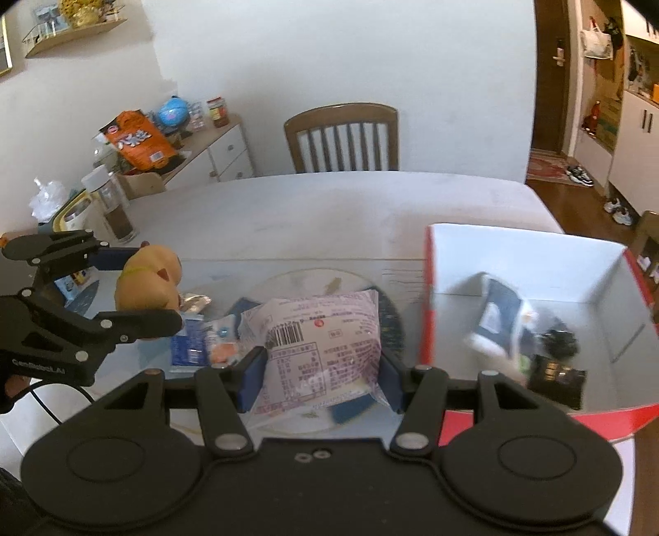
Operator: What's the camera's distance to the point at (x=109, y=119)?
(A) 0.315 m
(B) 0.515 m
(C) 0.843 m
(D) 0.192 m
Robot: (C)
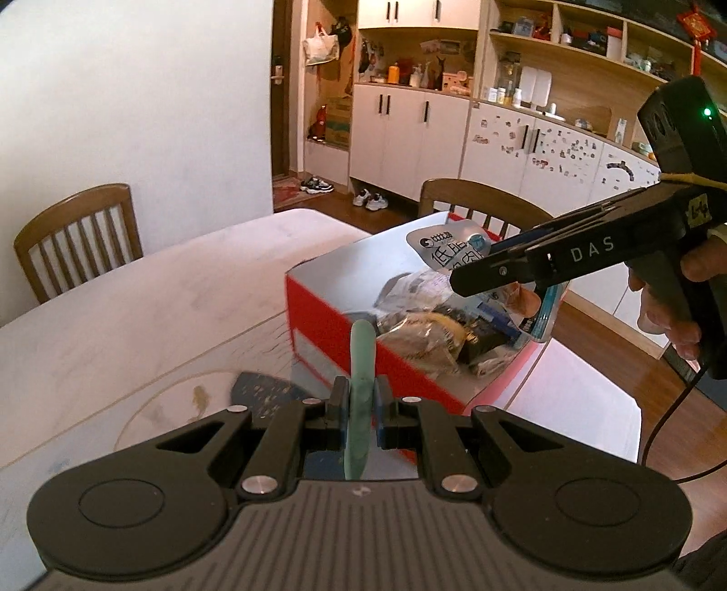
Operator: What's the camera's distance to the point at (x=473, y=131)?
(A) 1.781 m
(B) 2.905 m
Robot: (A)
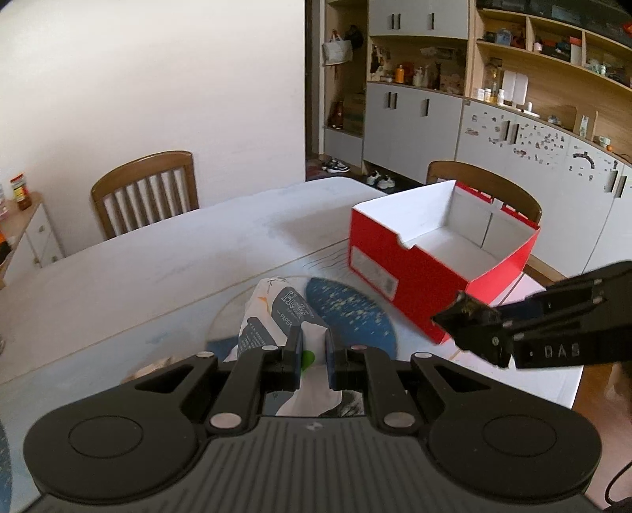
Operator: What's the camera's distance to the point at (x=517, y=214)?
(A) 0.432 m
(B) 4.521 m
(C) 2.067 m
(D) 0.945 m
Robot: (A)
